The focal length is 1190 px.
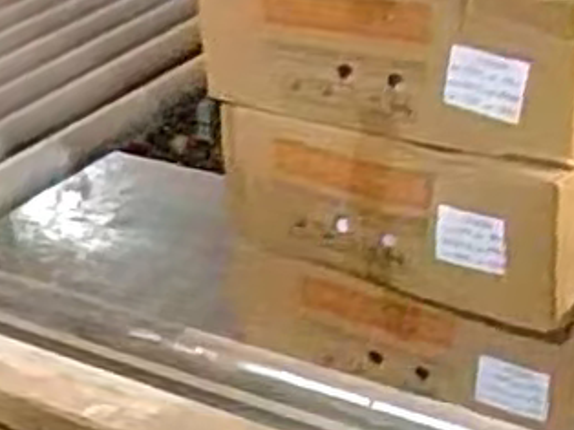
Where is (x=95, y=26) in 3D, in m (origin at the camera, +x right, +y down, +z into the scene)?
(-0.283, -0.279, 1.775)

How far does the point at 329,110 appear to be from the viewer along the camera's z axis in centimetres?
129.3

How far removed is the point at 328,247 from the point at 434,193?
0.594 feet

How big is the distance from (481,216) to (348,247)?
7.78 inches

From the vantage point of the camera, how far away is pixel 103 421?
1.666 feet

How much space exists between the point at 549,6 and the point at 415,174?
0.235 m

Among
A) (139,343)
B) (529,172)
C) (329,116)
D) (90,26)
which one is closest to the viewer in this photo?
(139,343)

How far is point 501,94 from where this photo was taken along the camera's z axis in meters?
1.159

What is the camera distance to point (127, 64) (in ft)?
5.042

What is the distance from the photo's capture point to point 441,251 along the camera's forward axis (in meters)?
1.272

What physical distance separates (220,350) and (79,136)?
3.393 feet

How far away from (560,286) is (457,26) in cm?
26.4

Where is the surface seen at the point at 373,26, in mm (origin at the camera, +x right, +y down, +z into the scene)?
(85, -186, 1217)

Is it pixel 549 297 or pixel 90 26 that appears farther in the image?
pixel 90 26

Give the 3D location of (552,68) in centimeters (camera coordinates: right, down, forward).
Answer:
(23.7, -13.0, 111.5)

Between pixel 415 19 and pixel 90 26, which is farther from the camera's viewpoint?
pixel 90 26

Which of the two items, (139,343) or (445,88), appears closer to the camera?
(139,343)

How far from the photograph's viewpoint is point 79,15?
1835 millimetres

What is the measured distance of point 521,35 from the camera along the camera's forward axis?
1.127 meters

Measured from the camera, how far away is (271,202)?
1.424 m

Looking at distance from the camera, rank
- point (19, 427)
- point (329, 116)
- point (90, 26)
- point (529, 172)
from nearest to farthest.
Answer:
point (19, 427) < point (529, 172) < point (329, 116) < point (90, 26)

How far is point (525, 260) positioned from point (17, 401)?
0.758 m

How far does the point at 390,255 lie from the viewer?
4.352ft
